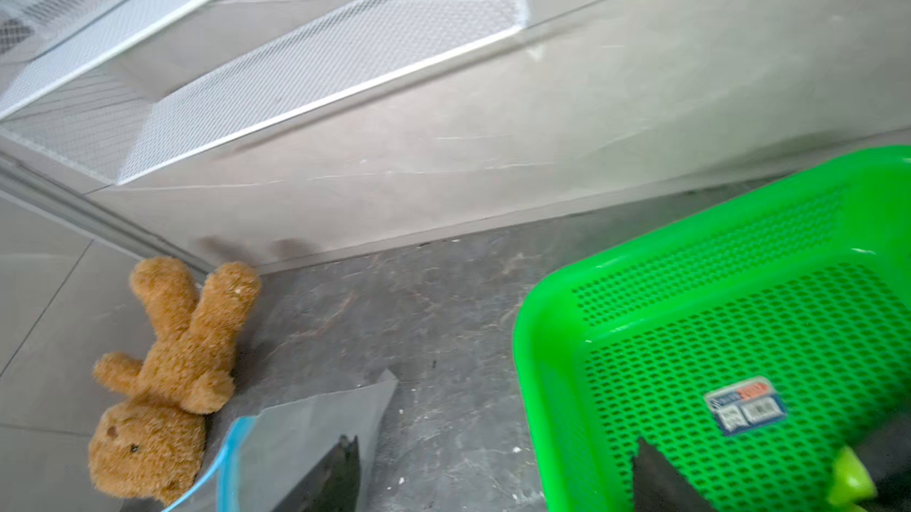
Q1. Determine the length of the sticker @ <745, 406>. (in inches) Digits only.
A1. 2.2

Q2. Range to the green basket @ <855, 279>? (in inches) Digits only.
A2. 13.3

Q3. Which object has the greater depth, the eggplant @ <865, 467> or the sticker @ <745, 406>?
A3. sticker

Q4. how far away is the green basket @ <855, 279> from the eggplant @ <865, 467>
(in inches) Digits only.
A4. 6.1

